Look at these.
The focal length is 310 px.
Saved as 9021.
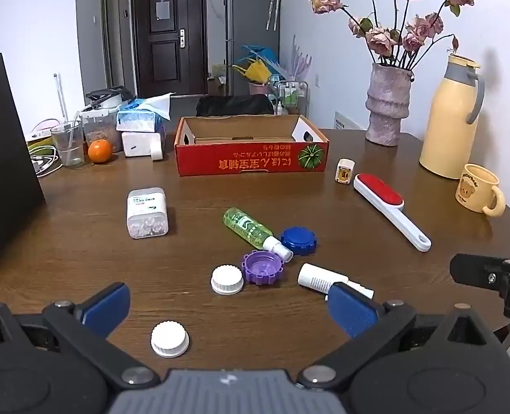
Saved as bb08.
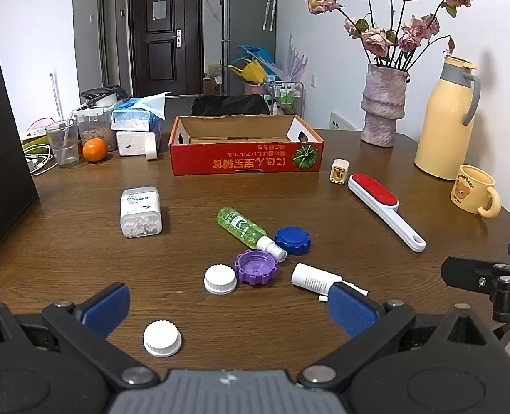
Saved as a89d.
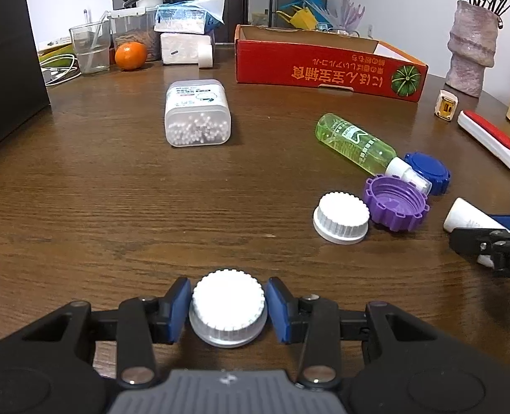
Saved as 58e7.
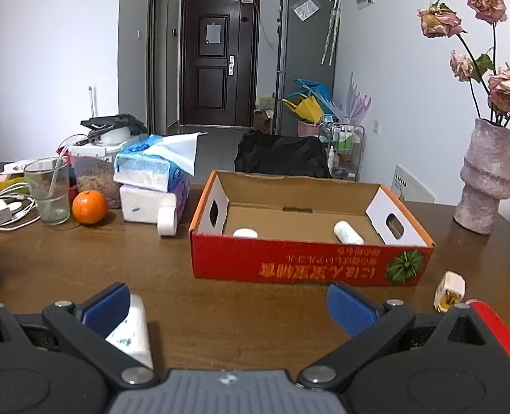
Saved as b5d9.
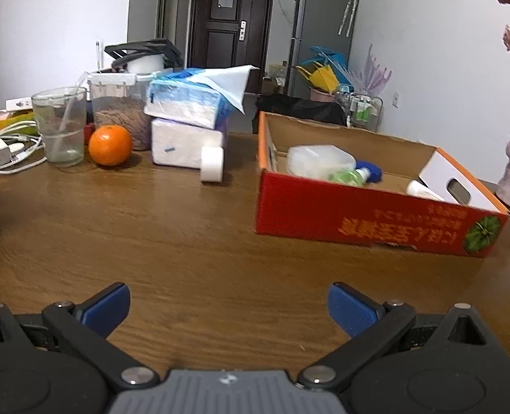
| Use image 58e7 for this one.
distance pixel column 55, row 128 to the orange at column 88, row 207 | 275.9 cm |
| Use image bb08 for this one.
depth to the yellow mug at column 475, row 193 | 55.4 cm |
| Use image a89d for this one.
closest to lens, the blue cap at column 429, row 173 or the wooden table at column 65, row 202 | the wooden table |
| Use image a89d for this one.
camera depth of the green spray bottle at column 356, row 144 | 27.5 cm |
